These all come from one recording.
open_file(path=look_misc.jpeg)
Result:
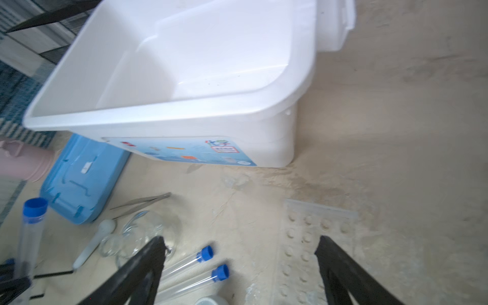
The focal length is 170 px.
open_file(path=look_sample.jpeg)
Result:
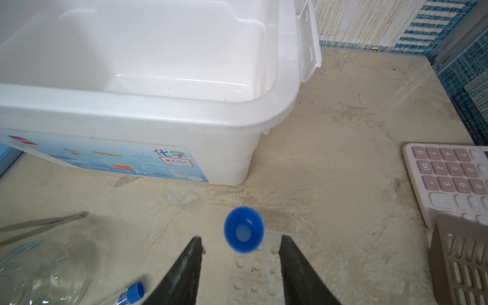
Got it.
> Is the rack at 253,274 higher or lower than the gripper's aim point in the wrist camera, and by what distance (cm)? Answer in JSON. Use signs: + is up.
{"up_cm": -11.9}
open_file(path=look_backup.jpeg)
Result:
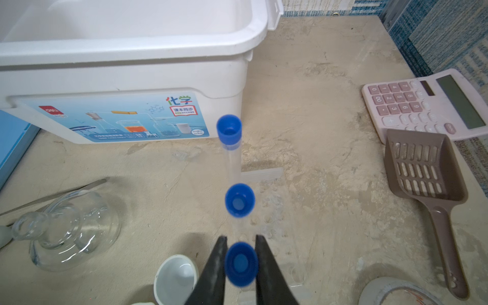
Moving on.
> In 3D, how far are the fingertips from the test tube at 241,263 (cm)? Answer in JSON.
{"value_cm": 1.9}
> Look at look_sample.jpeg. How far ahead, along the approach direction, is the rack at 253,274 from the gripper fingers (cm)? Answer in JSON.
{"value_cm": 5.3}
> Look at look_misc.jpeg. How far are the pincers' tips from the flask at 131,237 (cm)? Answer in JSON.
{"value_cm": 19.2}
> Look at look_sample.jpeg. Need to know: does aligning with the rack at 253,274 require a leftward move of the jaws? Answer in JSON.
{"value": false}
